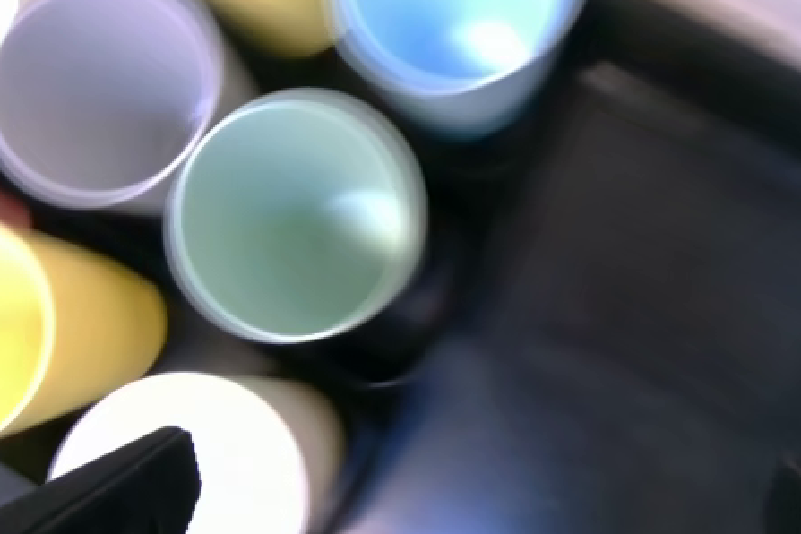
to reach the blue cup near (454,13) the gripper should move how much each direction in its frame
[centimeters] Number only. Positive means left and up and forward.
Answer: (+1.4, +5.6, +18.1)
how far r the fingers from the green cup near (296,212)
[centimeters] Number only.
Answer: 16.8
